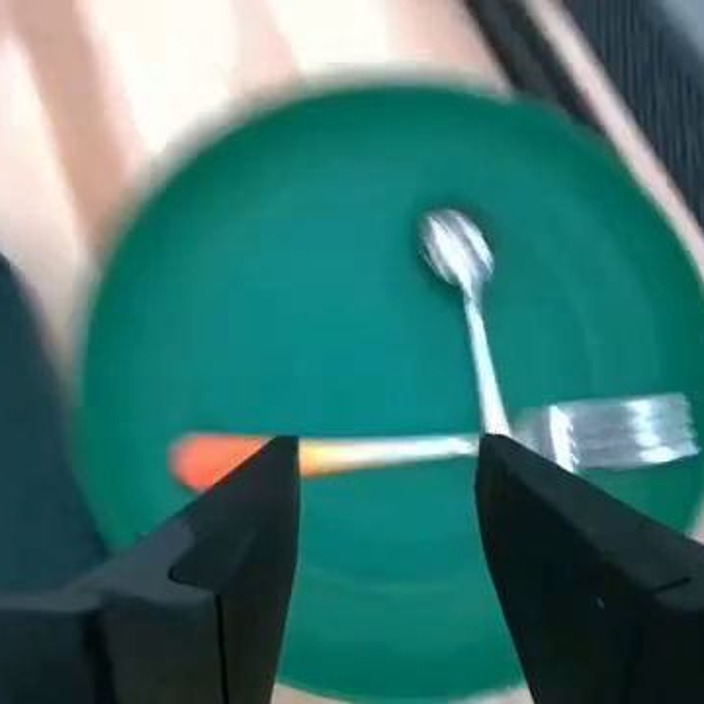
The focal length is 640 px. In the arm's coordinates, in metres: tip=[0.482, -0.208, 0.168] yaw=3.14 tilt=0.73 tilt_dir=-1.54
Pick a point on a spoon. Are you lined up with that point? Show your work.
Spoon: at (456, 247)
Where the gripper would land if it went straight down: (367, 544)
Offset right in the picture ≈ 0.043 m
Offset up in the picture ≈ 0.130 m
Picture right, in the arm's axes = (cos(yaw), sin(yaw)) = (cos(3.14), sin(3.14)) = (-1.000, 0.002)
Picture up, in the arm's axes = (-sin(yaw), cos(yaw)) = (-0.002, -1.000)
Move = offset right * picture right + offset up * picture up = 0.043 * (-1.000, 0.002) + 0.130 * (-0.002, -1.000) = (-0.043, -0.130) m
Target = tip + move = (0.482, -0.208) + (-0.043, -0.130) = (0.439, -0.338) m
Distance to move = sqrt((-0.043)^2 + (-0.130)^2) = 0.137 m
Lined up (within 0.02 m)? 0.137 >= 0.02, so no
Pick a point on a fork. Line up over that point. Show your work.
Fork: at (616, 425)
Where the gripper would land if it went straight down: (367, 544)
Offset right in the picture ≈ 0.098 m
Offset up in the picture ≈ 0.043 m
Picture right, in the arm's axes = (cos(yaw), sin(yaw)) = (cos(3.14), sin(3.14)) = (-1.000, 0.002)
Picture up, in the arm's axes = (-sin(yaw), cos(yaw)) = (-0.002, -1.000)
Move = offset right * picture right + offset up * picture up = 0.098 * (-1.000, 0.002) + 0.043 * (-0.002, -1.000) = (-0.098, -0.043) m
Target = tip + move = (0.482, -0.208) + (-0.098, -0.043) = (0.384, -0.251) m
Distance to move = sqrt((-0.098)^2 + (-0.043)^2) = 0.107 m
Lined up already (within 0.02 m)? 0.107 >= 0.02, so no
